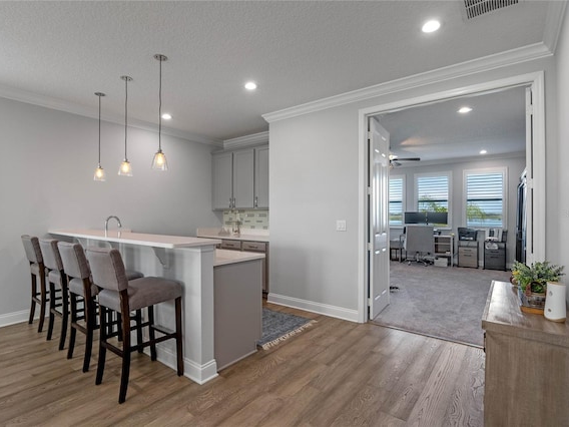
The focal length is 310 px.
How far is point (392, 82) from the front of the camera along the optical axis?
3.31m

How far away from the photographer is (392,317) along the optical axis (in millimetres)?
3826

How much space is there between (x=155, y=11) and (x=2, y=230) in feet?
9.97

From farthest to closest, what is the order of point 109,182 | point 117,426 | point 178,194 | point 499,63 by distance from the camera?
point 178,194
point 109,182
point 499,63
point 117,426

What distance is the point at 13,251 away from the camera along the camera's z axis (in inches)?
138

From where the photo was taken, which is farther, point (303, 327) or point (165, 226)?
point (165, 226)

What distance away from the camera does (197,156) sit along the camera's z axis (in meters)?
5.60

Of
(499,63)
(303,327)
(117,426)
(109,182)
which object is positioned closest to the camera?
(117,426)

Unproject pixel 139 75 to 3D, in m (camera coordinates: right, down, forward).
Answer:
(-1.45, -1.38, 3.12)

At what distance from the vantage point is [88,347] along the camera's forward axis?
238 cm

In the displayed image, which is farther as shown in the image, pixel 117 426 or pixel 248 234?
pixel 248 234

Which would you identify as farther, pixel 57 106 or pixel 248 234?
pixel 248 234

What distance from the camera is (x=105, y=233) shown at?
3.25 meters

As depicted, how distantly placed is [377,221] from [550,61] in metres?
2.08

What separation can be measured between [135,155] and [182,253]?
9.59 feet

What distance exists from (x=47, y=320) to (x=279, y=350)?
9.28ft

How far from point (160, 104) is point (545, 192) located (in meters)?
4.03

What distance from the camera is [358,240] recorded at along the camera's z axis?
3638mm

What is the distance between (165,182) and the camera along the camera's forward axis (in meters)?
5.11

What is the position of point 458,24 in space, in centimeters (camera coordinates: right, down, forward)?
(126, -137, 231)

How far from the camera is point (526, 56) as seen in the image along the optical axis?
105 inches

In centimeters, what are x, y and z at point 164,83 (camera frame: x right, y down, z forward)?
(-128, -138, 332)

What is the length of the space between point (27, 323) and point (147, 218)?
195 centimetres
